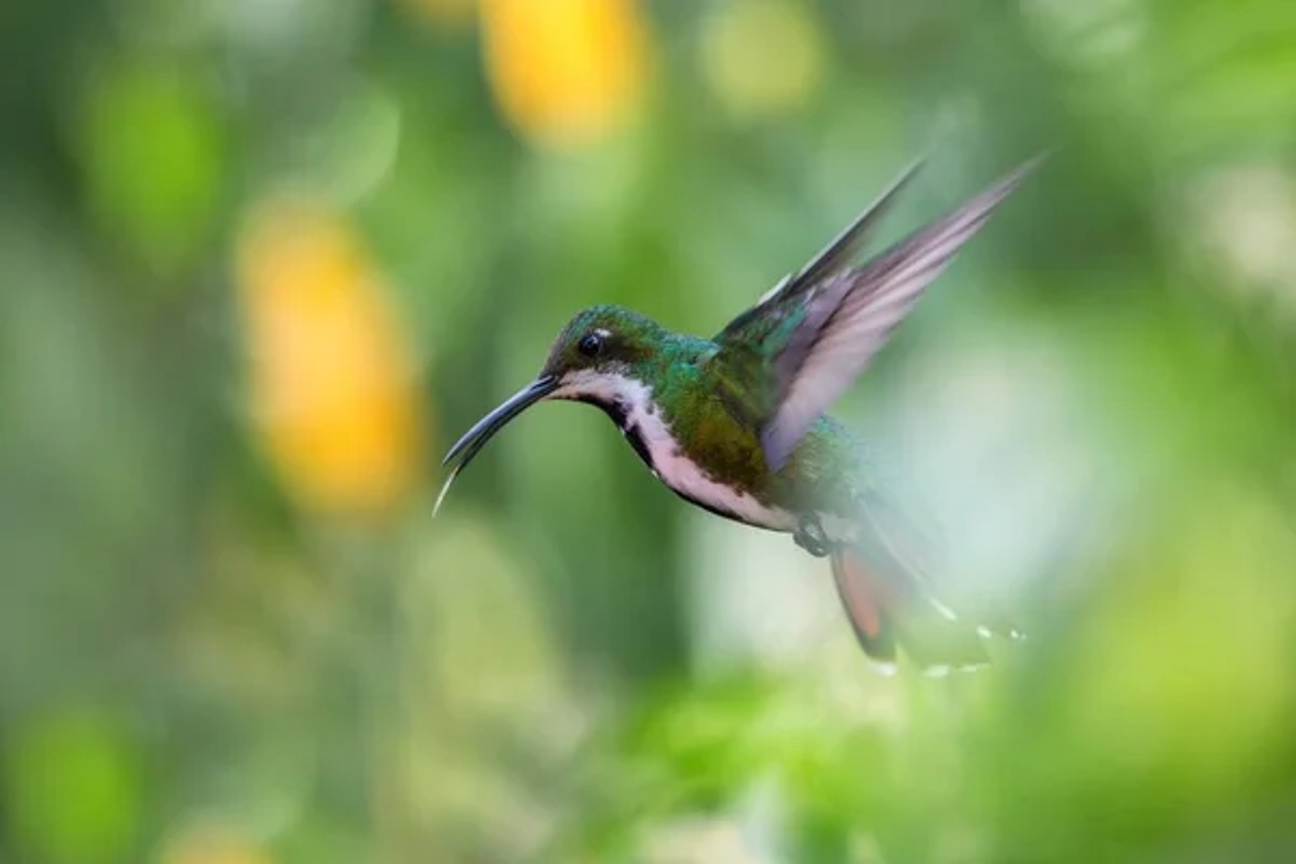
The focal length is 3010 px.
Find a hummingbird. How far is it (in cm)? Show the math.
Pixel: (780, 420)
Opposite edges: (590, 307), (1018, 636)
Size in the image = √((1018 − 590)² + (636 − 307)²) = 540 px
Physical size ≈ 8.2 cm
Distance from the camera = focal length × physical size / size in the image = 3010 × 8.2 / 540 = 45.7 cm
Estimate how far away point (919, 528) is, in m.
0.451
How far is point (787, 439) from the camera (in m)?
0.439
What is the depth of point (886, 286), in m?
0.456
